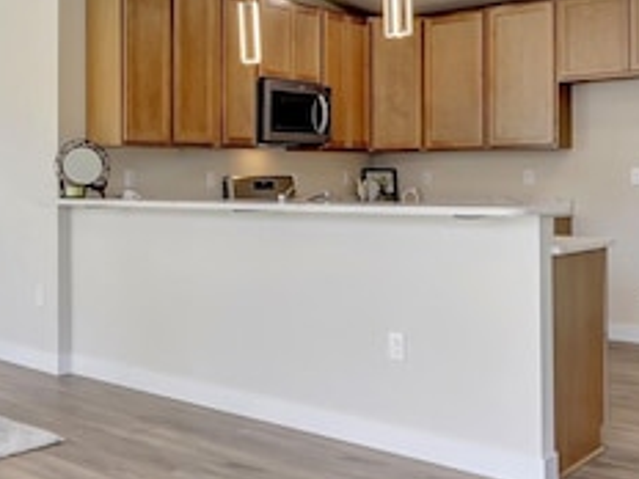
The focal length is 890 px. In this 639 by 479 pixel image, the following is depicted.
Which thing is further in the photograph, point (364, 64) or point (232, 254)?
point (364, 64)

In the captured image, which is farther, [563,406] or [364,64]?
[364,64]

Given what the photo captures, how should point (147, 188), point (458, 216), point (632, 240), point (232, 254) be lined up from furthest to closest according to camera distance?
point (632, 240) > point (147, 188) > point (232, 254) > point (458, 216)

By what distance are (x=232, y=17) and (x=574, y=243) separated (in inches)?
106

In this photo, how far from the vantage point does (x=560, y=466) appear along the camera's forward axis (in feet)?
12.0

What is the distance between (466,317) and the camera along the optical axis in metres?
3.66

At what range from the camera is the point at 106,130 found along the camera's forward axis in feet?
16.0

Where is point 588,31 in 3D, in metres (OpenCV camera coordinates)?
(1.72, -1.41, 6.48)

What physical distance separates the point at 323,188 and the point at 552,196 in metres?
1.62

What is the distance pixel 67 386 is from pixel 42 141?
137cm

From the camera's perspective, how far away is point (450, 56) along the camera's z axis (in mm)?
6941

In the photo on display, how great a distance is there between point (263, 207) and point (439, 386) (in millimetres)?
1067

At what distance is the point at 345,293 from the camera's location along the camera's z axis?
13.0 feet

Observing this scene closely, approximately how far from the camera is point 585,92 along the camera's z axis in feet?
22.7

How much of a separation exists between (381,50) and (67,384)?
374 cm

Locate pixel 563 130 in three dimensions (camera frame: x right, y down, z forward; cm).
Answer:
(163, -78, 681)

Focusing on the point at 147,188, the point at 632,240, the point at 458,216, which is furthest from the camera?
the point at 632,240

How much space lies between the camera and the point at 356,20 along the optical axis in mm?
6905

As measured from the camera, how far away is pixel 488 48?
6822 millimetres

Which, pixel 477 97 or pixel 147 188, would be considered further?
pixel 477 97

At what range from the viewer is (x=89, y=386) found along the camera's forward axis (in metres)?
4.62

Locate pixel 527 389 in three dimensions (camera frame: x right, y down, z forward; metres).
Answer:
(0.71, 0.53, 3.53)

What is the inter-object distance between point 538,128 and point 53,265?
3.63 meters
